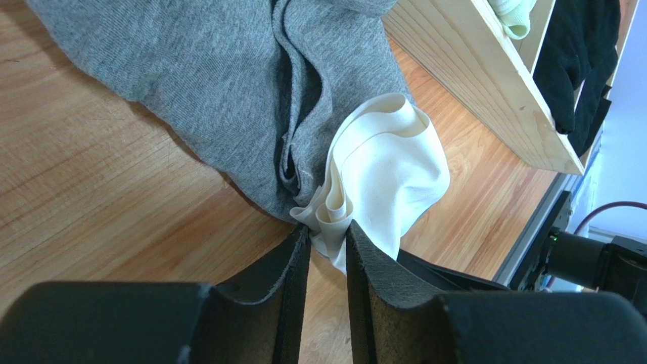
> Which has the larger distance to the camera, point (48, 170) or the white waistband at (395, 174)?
The white waistband at (395, 174)
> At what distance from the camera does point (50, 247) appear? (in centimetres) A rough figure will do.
Approximately 9cm
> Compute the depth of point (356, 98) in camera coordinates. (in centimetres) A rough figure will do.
Approximately 14cm
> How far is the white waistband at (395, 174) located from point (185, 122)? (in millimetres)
Approximately 89mm
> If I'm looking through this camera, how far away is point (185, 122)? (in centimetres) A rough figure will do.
Approximately 10cm
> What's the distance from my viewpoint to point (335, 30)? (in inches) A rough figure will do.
Approximately 5in
